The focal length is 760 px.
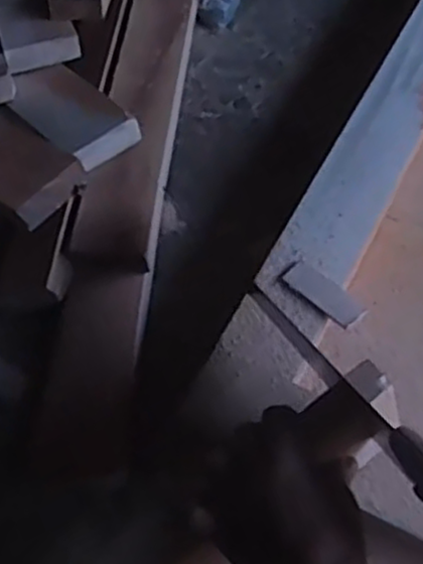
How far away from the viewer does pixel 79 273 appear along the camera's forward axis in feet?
2.559

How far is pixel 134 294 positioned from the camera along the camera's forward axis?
0.769 metres

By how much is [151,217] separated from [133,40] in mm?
261

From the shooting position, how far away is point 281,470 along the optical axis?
510 mm

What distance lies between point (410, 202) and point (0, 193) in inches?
16.23

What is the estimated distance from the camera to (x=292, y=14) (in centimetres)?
103.0

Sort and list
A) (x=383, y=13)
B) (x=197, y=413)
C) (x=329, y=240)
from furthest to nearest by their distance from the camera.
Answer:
(x=383, y=13) > (x=329, y=240) > (x=197, y=413)

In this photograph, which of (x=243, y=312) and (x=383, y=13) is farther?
(x=383, y=13)

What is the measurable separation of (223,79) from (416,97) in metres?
0.270

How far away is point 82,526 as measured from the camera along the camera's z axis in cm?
69.1

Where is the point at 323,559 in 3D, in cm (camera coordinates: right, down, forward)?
(6.6, 16.0, 46.2)

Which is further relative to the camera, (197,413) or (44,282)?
(44,282)

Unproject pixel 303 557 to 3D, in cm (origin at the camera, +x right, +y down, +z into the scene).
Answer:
(5.4, 15.7, 45.8)

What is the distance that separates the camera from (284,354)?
0.678m

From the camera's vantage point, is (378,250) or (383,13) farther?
(383,13)

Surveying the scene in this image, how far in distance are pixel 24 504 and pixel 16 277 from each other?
0.700ft

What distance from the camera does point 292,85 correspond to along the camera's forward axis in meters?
0.969

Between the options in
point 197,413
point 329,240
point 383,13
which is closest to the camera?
point 197,413

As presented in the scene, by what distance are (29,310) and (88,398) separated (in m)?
0.112

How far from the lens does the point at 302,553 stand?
46.1 centimetres

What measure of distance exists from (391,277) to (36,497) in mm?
383

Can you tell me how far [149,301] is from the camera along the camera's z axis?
76.9 centimetres

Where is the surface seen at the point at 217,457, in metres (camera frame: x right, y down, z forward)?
(0.005, 0.120, 0.547)
